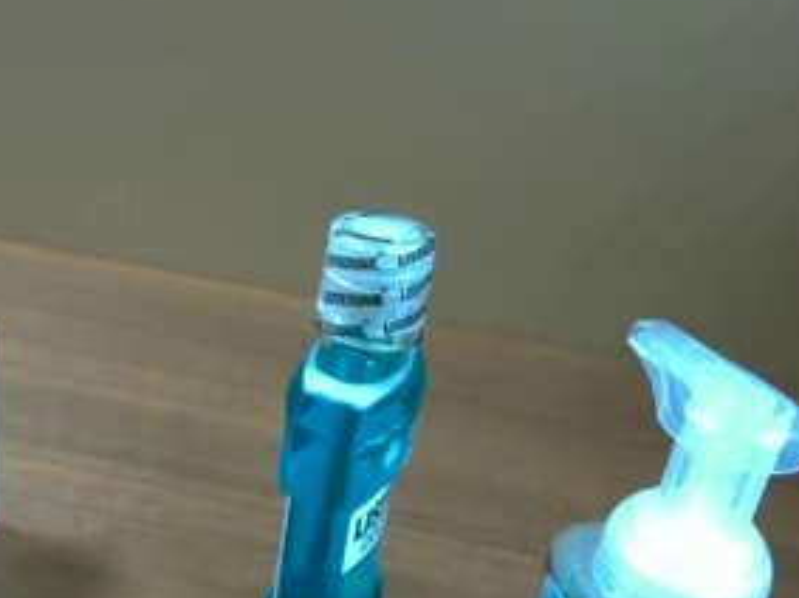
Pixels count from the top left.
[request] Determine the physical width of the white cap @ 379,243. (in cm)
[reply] Best guess: 3.1 cm.
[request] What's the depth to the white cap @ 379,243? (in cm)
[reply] I'd say 25.3 cm.
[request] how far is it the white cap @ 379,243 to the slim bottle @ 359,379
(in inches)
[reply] Straight line: 1.5 in.
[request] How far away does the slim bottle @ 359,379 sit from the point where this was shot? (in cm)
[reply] Somewhere near 26.0 cm.
